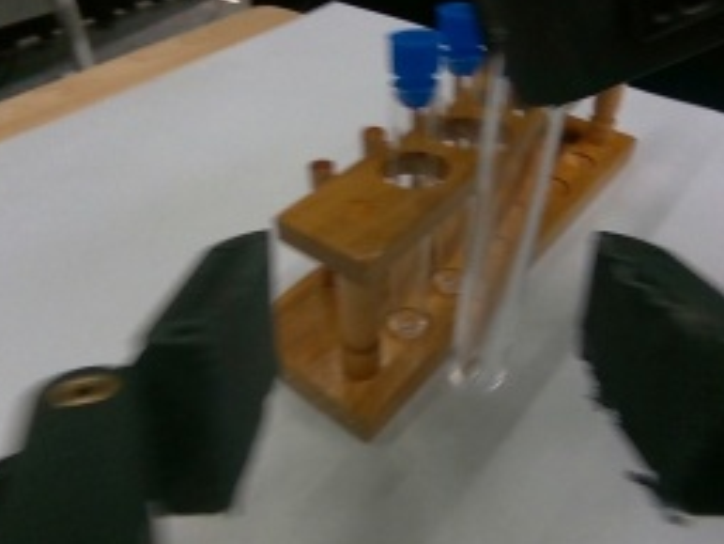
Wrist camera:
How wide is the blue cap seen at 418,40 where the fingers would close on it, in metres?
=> I'd say 0.013 metres.
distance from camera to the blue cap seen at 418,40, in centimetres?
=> Its depth is about 17.7 centimetres.
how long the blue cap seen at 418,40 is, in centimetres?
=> close to 2.2 centimetres
